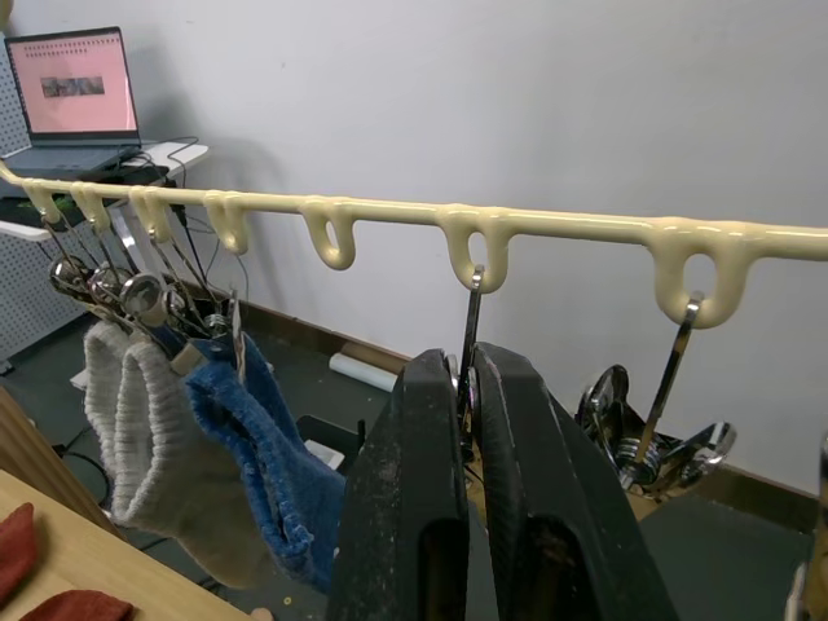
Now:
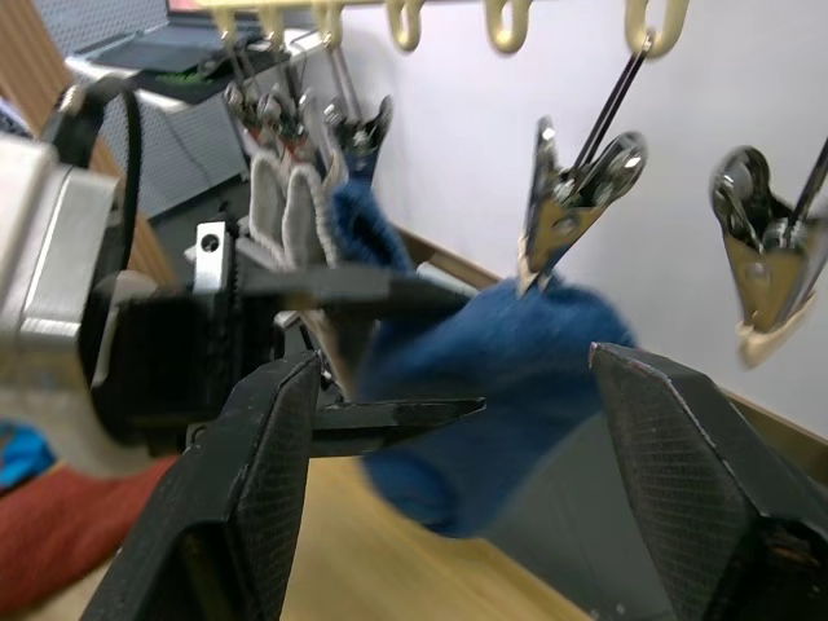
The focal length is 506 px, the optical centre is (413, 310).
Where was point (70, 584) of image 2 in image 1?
out of view
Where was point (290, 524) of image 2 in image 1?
on the gripper
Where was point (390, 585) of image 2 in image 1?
out of view
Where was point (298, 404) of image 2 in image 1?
on the gripper
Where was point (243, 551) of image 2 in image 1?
on the gripper
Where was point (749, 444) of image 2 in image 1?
on the gripper
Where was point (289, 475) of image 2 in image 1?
on the gripper
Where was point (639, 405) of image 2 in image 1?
on the gripper
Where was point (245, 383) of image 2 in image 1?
on the gripper
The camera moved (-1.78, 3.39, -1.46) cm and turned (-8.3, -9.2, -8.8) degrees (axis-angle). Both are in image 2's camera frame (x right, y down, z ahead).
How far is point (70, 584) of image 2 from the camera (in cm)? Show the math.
In image 1: out of view, so can't triangulate
Depth ≈ 31.0 cm
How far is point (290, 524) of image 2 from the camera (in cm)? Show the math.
In image 1: it moves with the camera, so can't triangulate
Depth ≈ 8.0 cm
